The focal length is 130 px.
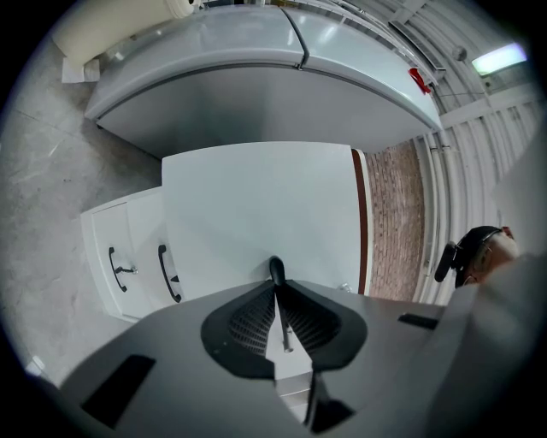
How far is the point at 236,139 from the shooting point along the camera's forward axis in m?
0.558

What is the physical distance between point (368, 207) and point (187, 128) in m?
0.634

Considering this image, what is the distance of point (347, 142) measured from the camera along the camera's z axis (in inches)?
25.53

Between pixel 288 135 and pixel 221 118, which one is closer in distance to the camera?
pixel 221 118

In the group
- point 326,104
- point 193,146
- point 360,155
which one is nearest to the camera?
point 360,155

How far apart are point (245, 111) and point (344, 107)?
1.183 feet

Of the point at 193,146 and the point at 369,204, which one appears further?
the point at 193,146

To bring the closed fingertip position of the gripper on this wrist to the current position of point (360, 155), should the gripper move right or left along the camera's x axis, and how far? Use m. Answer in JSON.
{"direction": "right", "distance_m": 0.140}

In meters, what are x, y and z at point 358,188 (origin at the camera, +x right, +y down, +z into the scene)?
(0.150, -0.054, 0.203)

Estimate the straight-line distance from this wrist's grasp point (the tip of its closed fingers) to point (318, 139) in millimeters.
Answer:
741

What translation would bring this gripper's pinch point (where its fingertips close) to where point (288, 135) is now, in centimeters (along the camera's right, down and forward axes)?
(5.9, -46.6, 46.1)

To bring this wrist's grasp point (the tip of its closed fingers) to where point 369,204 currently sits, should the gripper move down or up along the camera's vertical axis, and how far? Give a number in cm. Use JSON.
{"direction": "up", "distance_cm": 7.7}

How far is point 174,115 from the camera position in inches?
11.42

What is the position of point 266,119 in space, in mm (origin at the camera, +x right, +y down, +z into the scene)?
(-34, -385, 424)

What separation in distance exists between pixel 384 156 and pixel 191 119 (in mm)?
1413

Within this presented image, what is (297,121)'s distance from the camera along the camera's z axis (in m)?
0.450

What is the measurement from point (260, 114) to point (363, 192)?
439 millimetres

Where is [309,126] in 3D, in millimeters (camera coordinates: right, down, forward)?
(156, -413, 491)

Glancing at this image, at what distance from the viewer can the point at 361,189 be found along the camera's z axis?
19.7 centimetres

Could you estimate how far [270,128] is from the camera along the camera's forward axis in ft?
1.631

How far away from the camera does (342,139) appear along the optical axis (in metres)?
0.608

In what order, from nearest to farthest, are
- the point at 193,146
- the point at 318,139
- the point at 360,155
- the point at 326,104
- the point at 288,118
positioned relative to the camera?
the point at 360,155 → the point at 326,104 → the point at 288,118 → the point at 193,146 → the point at 318,139

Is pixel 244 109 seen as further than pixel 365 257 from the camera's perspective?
Yes

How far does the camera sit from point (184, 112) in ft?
0.966

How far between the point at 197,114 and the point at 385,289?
6.205 feet

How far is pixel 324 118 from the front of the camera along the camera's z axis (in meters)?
0.428

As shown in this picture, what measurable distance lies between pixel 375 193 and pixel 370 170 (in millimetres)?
194
